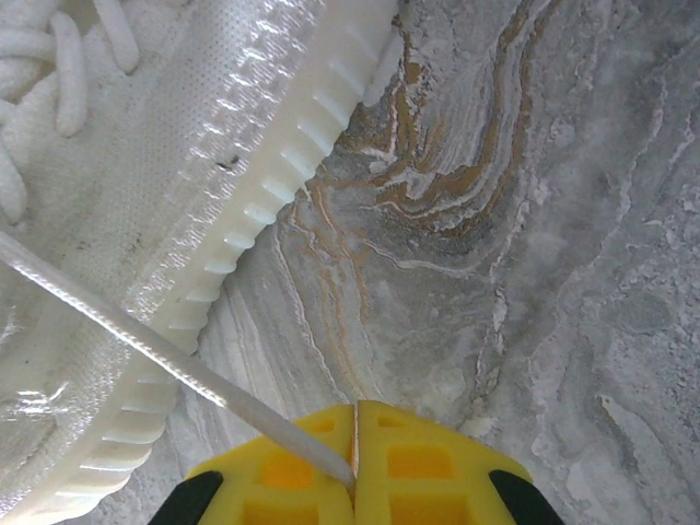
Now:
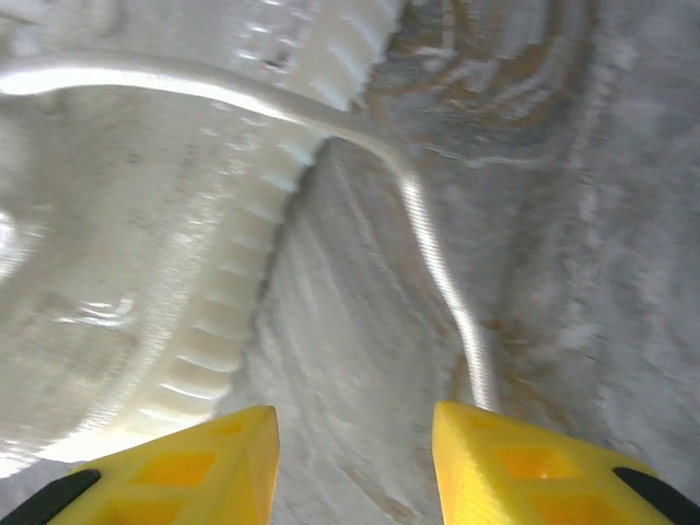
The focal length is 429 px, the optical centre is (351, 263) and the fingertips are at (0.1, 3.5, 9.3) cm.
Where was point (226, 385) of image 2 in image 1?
[146, 454]
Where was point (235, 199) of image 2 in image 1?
[174, 290]
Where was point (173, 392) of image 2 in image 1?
[92, 470]
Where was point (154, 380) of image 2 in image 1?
[74, 462]
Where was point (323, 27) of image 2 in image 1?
[277, 135]
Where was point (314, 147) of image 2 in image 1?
[256, 232]
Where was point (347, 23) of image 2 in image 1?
[300, 131]
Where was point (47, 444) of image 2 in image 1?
out of view
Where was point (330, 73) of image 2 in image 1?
[280, 175]
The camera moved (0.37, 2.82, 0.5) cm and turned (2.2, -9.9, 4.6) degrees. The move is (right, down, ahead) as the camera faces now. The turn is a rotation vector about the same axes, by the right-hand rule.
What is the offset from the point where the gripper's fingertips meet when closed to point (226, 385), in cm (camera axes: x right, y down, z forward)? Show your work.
Match in image 1: (146, 454)
Lens distortion: small
Corrected for the turn = (146, 454) rotated by (-2.2, 9.9, -4.6) degrees = (244, 474)
Disparity in y = 474 - 385 = 89 px
Pixels from centre = 474 - 263 = 211 px
Depth = (focal length * move down - pixels from centre * move ahead) / disparity = (429 * 2.82 - 211 * 0.5) / 89 = (1209.78 - 105.5) / 89 = 1104.28 / 89 = 12.4 cm
Right of the camera = (x - centre x) * depth / focal length = (226 - 351) * 12.4 / 429 = -3.6 cm
Down from the camera = (y - centre y) * depth / focal length = (385 - 263) * 12.4 / 429 = 3.5 cm
From the fingertips = (right, down, depth) - fingertips = (-3.6, 3.5, 12.4) - (0.1, 3.5, 9.3) = (-3.7, 0.0, 3.1) cm
Between the fingers? no
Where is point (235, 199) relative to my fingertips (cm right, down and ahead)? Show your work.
Match in image 1: (174, 290)
Lens distortion: small
Corrected for the turn = (174, 290) rotated by (-2.2, 9.9, -4.6) degrees = (258, 315)
Disparity in y = 315 - 199 = 116 px
Pixels from centre = 315 - 263 = 52 px
Depth = (focal length * move down - pixels from centre * move ahead) / disparity = (429 * 2.82 - 52 * 0.5) / 116 = (1209.78 - 26) / 116 = 1183.78 / 116 = 10.2 cm
Right of the camera = (x - centre x) * depth / focal length = (235 - 351) * 10.2 / 429 = -2.8 cm
Down from the camera = (y - centre y) * depth / focal length = (199 - 263) * 10.2 / 429 = -1.5 cm
From the fingertips = (right, down, depth) - fingertips = (-2.8, -1.5, 10.2) - (0.1, 3.5, 9.3) = (-2.9, -5.0, 0.9) cm
Between the fingers? no
